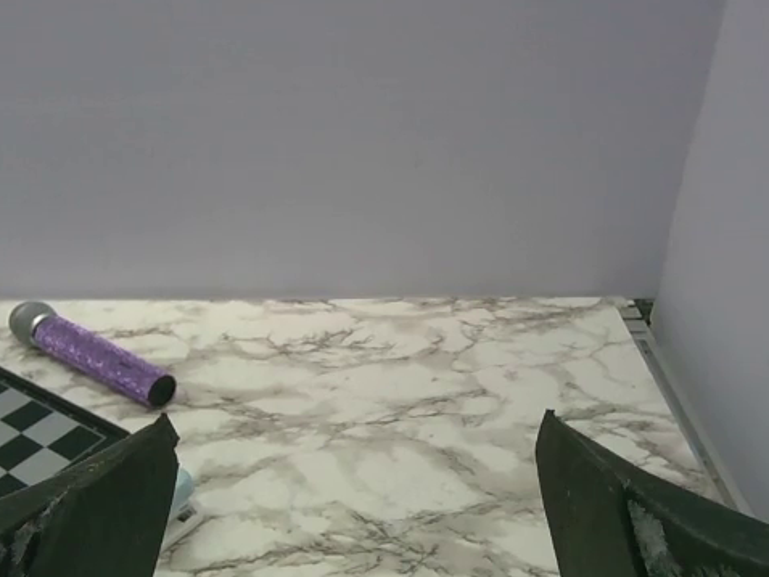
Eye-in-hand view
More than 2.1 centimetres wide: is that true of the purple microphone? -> yep
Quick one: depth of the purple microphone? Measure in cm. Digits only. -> 67.9
